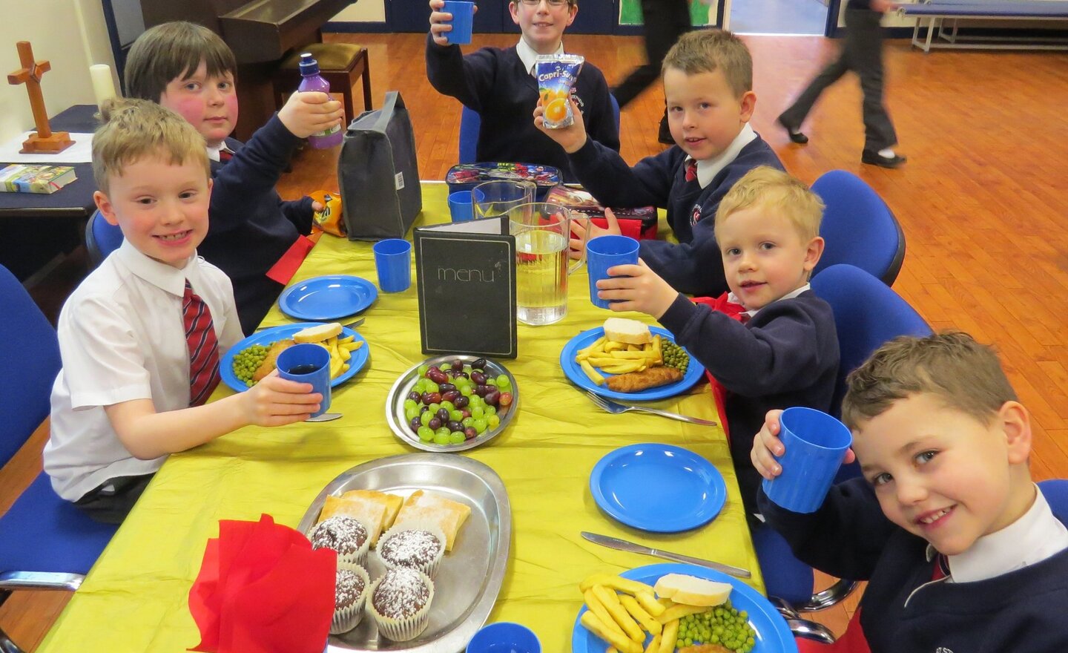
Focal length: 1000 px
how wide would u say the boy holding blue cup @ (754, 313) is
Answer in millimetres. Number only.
344
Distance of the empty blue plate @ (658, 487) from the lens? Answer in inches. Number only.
51.5
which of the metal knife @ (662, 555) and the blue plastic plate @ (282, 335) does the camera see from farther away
blue plastic plate
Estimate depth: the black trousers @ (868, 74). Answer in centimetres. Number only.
420.2
